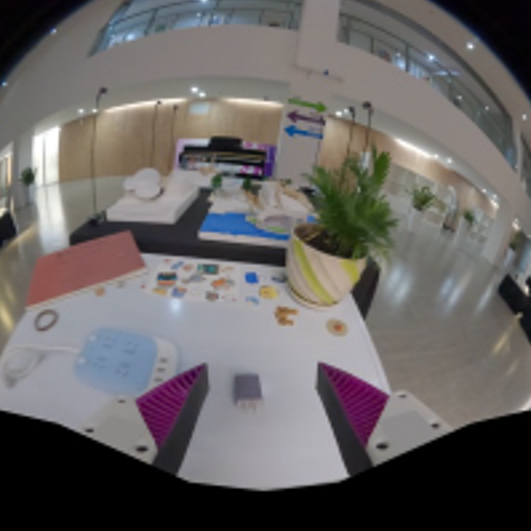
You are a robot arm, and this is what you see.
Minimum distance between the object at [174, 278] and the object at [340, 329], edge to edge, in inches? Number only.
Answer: 8
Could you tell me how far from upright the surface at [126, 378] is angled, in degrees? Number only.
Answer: 81
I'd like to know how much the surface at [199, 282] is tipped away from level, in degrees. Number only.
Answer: 2
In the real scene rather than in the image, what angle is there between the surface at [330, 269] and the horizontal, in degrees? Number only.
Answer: 86
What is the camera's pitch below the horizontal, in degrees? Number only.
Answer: 31
